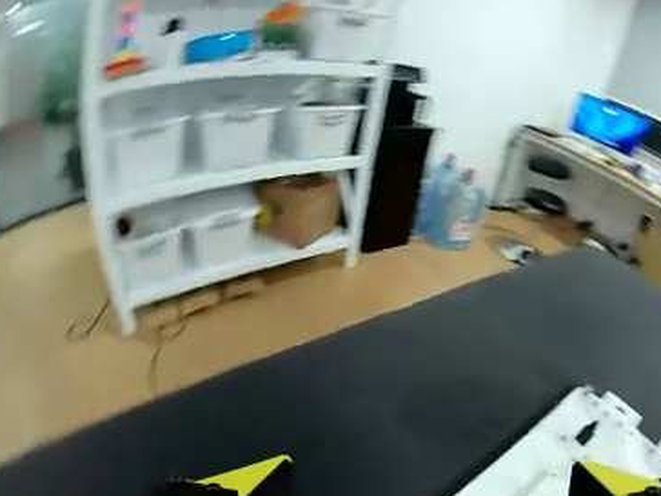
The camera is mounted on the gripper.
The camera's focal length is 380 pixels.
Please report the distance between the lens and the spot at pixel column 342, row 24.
1.3 m

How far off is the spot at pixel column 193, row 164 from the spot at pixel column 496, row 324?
1.3 m

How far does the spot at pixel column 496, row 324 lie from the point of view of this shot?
0.5 m

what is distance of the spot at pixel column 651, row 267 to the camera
1.3 m

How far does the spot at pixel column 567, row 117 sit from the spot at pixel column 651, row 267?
1.8 m

